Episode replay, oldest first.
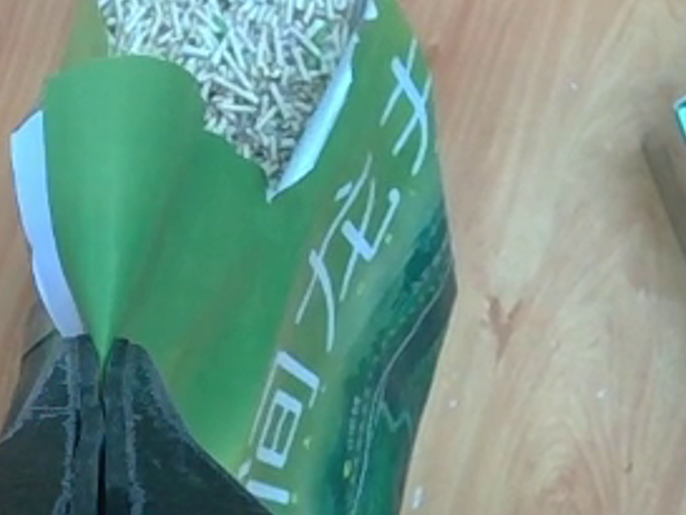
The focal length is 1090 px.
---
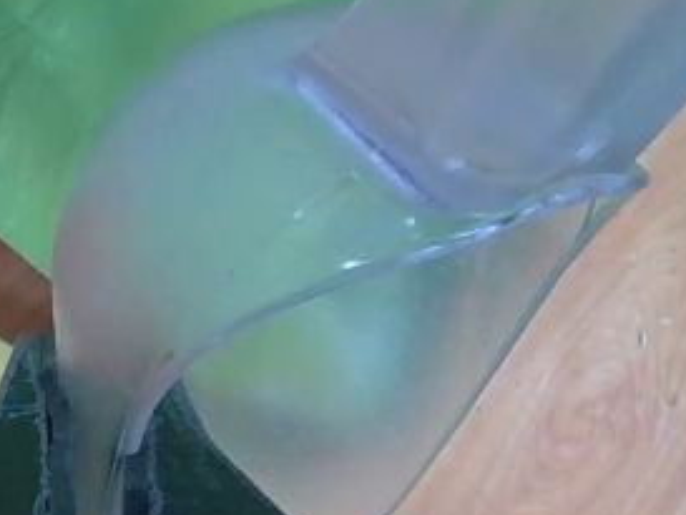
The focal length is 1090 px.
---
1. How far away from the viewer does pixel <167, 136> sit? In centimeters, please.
10.7 centimetres.
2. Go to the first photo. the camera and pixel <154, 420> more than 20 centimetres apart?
No.
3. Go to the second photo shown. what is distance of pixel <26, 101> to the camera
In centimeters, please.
16.8 centimetres.
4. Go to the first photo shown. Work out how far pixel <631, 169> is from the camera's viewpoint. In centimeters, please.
45.1 centimetres.
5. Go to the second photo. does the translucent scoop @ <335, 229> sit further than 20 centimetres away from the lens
No.
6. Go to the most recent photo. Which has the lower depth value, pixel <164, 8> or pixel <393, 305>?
Pixel <393, 305>.
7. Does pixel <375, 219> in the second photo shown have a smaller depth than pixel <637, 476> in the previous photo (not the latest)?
Yes.
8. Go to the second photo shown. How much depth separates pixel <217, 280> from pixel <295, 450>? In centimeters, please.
5.5 centimetres.
